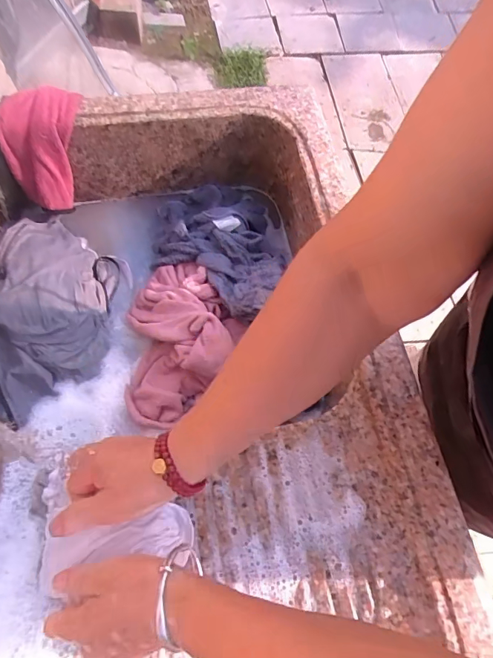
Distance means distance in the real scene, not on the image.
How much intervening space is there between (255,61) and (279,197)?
1408mm

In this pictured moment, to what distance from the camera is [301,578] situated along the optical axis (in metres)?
0.39

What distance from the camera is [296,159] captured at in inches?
22.79

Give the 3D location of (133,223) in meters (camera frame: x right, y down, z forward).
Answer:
(-0.180, -0.168, 0.671)

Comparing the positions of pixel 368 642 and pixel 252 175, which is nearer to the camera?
pixel 368 642

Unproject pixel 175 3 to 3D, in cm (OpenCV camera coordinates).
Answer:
(-26.8, -122.8, 158.1)

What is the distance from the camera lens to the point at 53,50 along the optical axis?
1159mm

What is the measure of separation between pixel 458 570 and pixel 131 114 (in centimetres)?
60.6

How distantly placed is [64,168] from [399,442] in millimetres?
534

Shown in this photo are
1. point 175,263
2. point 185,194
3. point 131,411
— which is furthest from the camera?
point 185,194

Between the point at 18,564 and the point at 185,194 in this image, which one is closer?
the point at 18,564

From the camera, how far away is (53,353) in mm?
538

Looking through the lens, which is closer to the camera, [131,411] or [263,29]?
[131,411]

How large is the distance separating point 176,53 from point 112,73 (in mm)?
293

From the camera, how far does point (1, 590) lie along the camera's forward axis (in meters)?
0.39

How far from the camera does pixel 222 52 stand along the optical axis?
1.67 meters

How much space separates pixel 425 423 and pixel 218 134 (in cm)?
45.9

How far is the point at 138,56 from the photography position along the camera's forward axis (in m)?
1.49

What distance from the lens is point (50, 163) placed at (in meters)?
0.55

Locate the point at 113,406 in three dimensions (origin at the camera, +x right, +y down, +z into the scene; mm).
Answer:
(-172, 100, 548)

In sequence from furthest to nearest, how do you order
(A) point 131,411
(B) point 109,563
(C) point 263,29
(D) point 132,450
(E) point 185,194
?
(C) point 263,29
(E) point 185,194
(A) point 131,411
(D) point 132,450
(B) point 109,563

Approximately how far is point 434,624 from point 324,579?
0.301 feet

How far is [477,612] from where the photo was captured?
35.4cm
